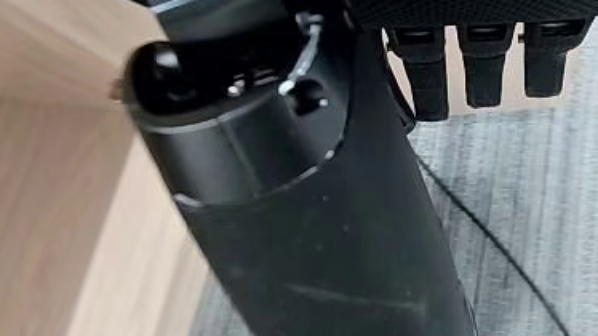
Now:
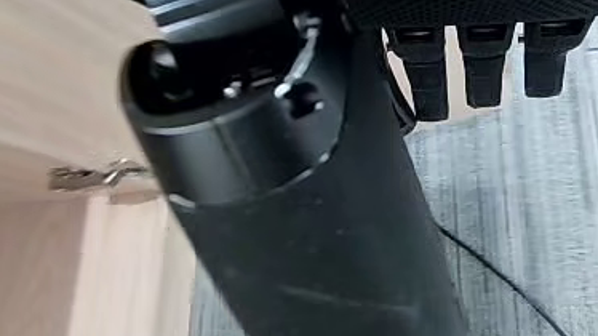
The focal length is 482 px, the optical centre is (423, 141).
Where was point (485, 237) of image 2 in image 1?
[514, 233]
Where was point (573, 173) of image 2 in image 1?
out of view
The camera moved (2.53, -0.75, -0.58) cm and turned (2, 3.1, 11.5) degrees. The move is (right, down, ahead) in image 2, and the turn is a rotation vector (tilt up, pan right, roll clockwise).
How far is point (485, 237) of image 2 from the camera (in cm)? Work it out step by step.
Match in image 1: (514, 233)
Lens distortion: small
Corrected for the turn = (514, 233) rotated by (-2, -3.1, -11.5) degrees = (506, 232)
Disparity in x = 506 − 485 = 21 px
Pixels from centre = 506 − 423 = 83 px
Depth = (focal length × move right − pixels from centre × move ahead) ÷ disparity = (482 × 2.53 − 83 × (-0.58)) ÷ 21 = (1219.46 − (-48.14)) ÷ 21 = 1267.6 ÷ 21 = 60.4 cm
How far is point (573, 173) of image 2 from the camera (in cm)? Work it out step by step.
Match in image 1: out of view, so can't triangulate
Depth ≈ 60.6 cm
